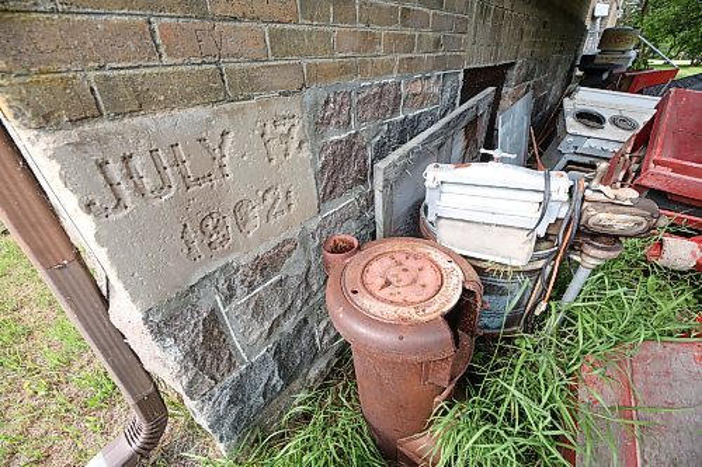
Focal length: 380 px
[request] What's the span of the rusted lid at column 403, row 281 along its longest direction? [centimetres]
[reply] About 31.4 centimeters.
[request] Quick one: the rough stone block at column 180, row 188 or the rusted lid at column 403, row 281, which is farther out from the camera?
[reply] The rusted lid.
